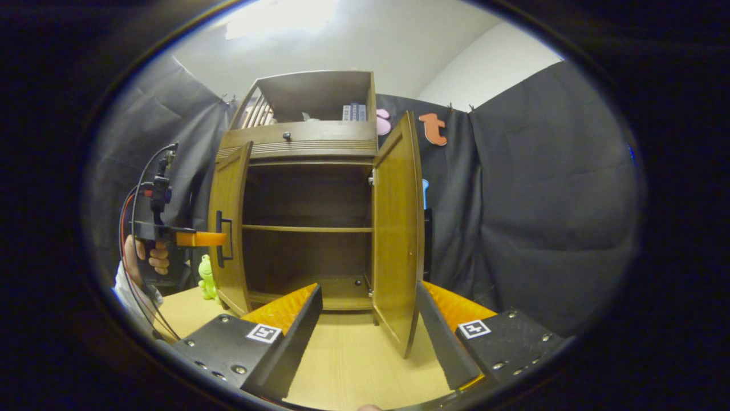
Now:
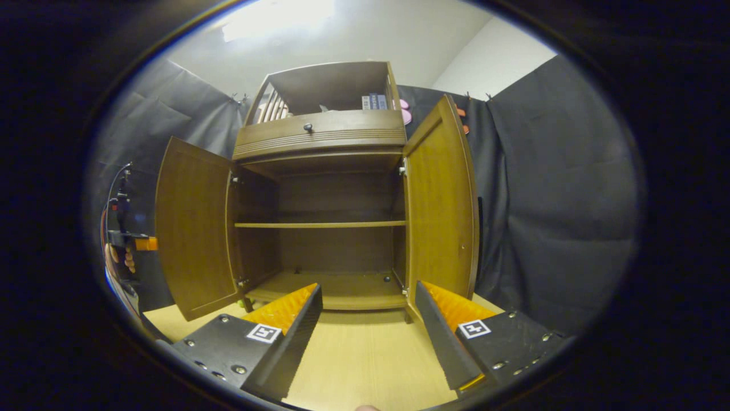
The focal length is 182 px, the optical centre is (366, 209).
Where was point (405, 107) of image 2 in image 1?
[385, 117]
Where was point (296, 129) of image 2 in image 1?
[276, 136]
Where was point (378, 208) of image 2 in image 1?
[352, 214]
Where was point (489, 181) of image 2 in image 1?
[462, 191]
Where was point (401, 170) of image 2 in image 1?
[370, 180]
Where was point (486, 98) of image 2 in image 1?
[468, 109]
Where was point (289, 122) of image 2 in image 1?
[270, 129]
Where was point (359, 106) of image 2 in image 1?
[339, 115]
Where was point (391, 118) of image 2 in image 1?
[366, 130]
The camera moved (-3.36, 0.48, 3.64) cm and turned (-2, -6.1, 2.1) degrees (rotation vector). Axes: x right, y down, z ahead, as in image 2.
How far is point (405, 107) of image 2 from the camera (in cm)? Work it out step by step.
In image 1: (385, 117)
Lens distortion: too large to triangulate
Estimated depth ≈ 92.4 cm
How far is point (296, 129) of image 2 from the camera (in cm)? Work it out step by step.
In image 1: (276, 136)
Lens distortion: too large to triangulate
Estimated depth ≈ 47.5 cm
